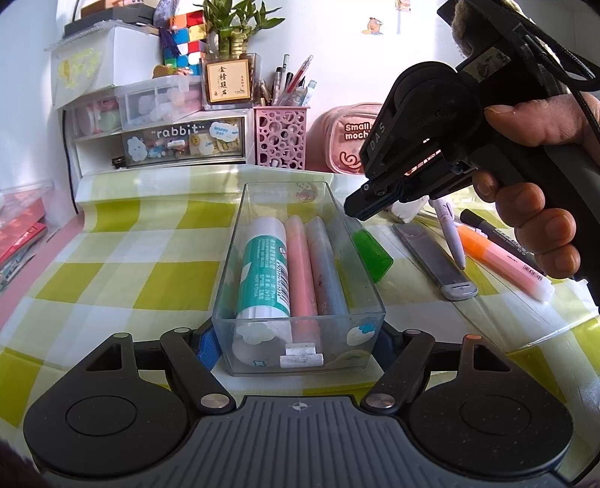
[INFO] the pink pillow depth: Not in frame
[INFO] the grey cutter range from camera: 21.8 cm
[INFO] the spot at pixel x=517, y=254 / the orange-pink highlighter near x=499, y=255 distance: 2.9 cm
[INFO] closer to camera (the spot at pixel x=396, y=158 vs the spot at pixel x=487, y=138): The spot at pixel x=487, y=138
